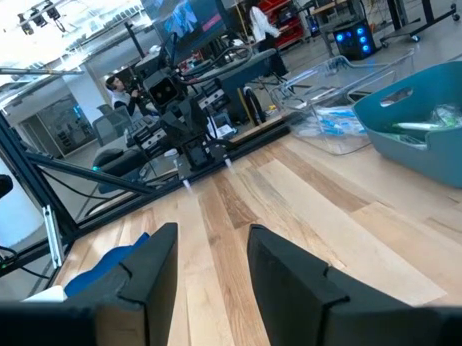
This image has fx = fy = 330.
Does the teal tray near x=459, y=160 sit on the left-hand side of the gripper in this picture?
no

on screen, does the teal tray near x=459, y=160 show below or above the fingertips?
above

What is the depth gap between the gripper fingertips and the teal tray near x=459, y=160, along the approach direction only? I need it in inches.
approximately 8.2 in

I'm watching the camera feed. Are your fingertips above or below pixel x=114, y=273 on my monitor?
above

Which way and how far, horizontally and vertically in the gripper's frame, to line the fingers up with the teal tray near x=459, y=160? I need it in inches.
right 10.3 in and down 1.4 in

